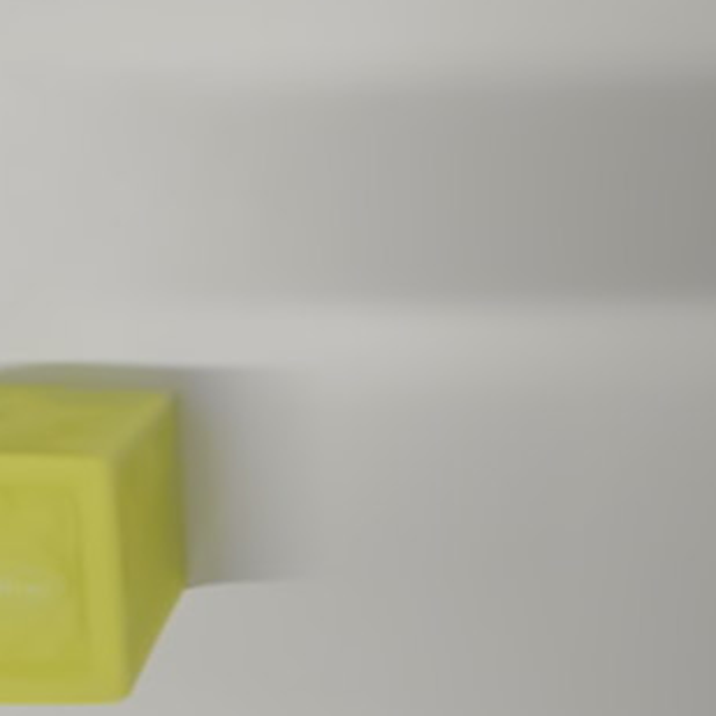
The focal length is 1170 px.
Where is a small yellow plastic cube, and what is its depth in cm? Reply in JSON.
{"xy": [10, 508], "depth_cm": 23.7}
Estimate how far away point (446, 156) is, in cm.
26.4
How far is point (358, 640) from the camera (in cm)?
30.1
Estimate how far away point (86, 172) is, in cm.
26.6
